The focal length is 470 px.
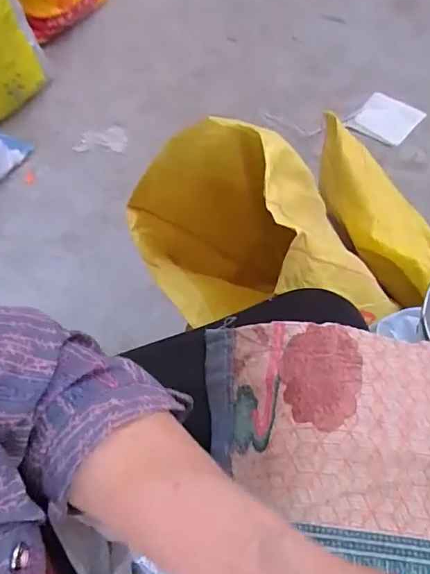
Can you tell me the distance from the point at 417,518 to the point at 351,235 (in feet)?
1.894

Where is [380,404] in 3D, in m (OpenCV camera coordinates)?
(0.120, 0.087, 0.311)

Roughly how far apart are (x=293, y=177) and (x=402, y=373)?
348 millimetres

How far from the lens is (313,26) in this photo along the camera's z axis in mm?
1398

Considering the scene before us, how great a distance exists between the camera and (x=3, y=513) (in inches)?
8.94

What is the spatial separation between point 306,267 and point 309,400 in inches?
9.89

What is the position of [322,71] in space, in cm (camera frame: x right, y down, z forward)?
(30.3, -53.0, 130.8)

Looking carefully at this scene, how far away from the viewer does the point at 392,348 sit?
0.351 m

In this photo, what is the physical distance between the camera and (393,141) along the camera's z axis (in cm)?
116.7

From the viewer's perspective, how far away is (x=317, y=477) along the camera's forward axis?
0.286m

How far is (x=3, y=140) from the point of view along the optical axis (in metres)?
1.169

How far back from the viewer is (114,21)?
1.375 meters

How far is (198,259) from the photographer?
0.783 metres

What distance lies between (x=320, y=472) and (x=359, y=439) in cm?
3.5

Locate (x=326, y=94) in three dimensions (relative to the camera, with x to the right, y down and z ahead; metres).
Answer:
(0.315, -0.477, 1.306)

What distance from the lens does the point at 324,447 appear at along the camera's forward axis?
0.296 m
